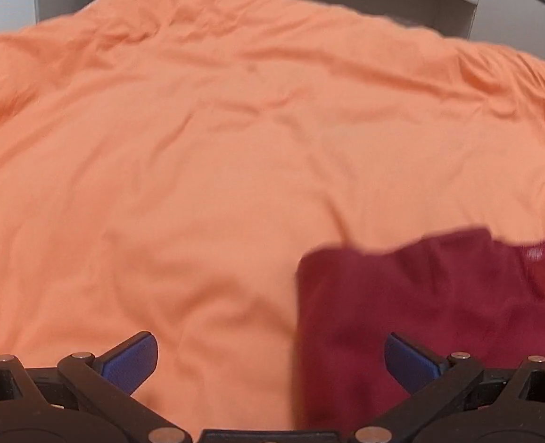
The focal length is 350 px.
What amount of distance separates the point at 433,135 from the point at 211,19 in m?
0.604

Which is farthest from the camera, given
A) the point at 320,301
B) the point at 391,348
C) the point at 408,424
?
the point at 320,301

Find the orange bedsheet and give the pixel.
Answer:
(173,161)

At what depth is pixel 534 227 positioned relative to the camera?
1.099 feet

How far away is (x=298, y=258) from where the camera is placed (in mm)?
263

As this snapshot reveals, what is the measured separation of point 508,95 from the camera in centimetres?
57.2

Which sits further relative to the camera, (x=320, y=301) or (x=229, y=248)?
(x=229, y=248)

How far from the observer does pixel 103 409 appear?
63 mm

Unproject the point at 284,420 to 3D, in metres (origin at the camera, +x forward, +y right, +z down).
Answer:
(0.173, 0.007, 0.109)

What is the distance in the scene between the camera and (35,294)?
208mm

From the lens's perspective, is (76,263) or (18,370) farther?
(76,263)

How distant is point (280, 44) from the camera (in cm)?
66.2

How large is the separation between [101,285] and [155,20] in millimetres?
740

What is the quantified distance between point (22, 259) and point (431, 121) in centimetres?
54.7

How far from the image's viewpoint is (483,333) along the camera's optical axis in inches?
8.23

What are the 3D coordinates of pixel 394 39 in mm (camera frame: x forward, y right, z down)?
(648, 256, -391)

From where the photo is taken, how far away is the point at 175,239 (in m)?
0.253

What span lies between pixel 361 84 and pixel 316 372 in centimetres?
52.7
